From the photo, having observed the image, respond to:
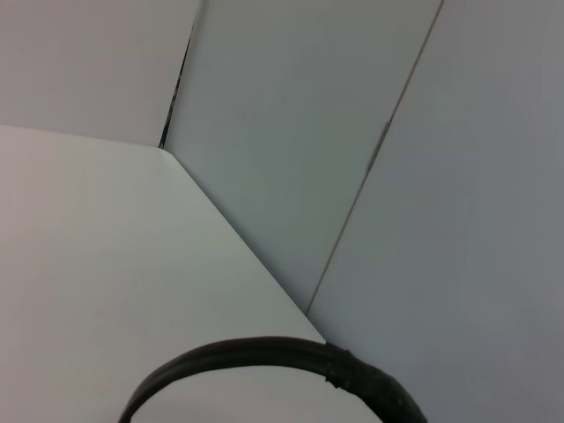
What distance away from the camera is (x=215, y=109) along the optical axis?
680mm

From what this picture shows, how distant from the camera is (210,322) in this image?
45.8 cm

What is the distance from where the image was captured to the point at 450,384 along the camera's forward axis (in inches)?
15.96

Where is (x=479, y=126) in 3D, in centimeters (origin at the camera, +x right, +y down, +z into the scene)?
(13.9, -6.3, 38.9)

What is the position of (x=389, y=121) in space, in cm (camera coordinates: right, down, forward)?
(8.6, -7.8, 45.5)

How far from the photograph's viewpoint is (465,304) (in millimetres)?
396

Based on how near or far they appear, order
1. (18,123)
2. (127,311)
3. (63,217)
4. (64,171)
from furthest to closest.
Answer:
(18,123), (64,171), (63,217), (127,311)

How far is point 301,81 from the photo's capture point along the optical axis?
54.6 cm

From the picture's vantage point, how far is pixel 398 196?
0.45 m

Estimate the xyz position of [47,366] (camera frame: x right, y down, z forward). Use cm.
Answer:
(-15.8, 10.1, 35.4)

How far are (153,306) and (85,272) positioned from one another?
0.215ft

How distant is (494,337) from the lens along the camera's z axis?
37.8 cm

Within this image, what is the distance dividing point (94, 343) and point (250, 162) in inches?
11.41

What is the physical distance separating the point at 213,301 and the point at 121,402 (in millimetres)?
150

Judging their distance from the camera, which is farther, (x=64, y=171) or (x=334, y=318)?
(x=64, y=171)

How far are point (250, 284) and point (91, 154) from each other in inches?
11.43

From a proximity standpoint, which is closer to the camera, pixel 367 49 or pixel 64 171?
pixel 367 49

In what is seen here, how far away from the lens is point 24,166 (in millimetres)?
587

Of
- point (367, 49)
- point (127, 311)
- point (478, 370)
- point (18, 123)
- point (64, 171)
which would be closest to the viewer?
point (478, 370)

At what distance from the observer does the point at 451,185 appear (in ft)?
1.33

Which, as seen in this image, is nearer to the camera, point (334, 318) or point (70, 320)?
point (70, 320)

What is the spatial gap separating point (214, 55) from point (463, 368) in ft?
1.57

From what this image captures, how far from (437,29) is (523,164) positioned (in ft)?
0.43
